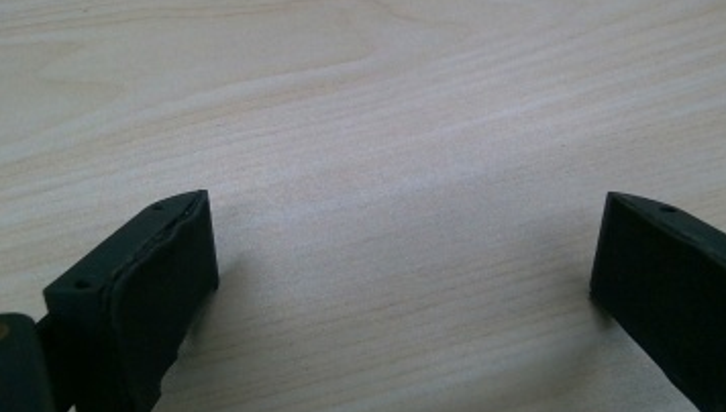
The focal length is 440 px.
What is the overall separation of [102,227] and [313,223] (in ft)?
0.17

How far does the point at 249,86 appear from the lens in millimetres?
128

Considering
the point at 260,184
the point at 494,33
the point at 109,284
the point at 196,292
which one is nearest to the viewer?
the point at 109,284

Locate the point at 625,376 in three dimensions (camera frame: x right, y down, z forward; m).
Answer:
(0.056, 0.036, 0.095)

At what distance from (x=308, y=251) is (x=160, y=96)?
66mm

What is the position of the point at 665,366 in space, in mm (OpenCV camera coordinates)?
(50, 26, 73)

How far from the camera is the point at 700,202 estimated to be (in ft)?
0.36

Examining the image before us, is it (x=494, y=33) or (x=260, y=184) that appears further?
(x=494, y=33)

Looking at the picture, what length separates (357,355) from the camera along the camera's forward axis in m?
0.10

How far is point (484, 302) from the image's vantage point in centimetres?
10.2

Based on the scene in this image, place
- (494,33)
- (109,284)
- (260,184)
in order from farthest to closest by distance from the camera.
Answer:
(494,33), (260,184), (109,284)

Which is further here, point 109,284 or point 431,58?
point 431,58

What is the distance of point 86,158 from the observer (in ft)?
0.39

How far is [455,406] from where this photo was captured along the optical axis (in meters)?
0.09

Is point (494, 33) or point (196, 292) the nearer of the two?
point (196, 292)

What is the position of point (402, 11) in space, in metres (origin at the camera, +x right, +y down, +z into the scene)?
(0.013, -0.063, 0.140)

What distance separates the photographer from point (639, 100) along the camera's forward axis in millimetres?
124

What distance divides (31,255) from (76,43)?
2.76 inches

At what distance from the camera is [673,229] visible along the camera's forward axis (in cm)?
7.0

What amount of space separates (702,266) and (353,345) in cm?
6.5

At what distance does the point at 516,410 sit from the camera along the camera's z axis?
0.09m

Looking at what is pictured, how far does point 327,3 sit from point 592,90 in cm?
8.6
